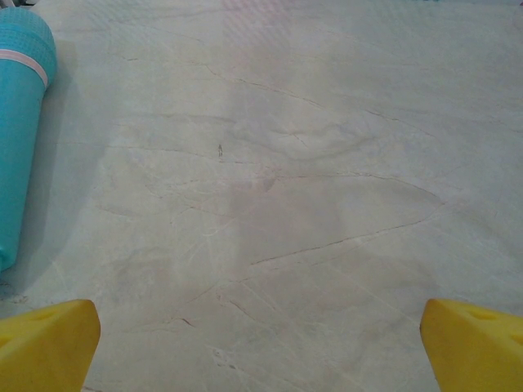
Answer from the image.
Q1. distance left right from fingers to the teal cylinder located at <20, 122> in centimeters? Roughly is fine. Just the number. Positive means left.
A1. 14

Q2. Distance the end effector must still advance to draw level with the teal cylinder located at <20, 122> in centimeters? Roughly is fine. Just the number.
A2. 12

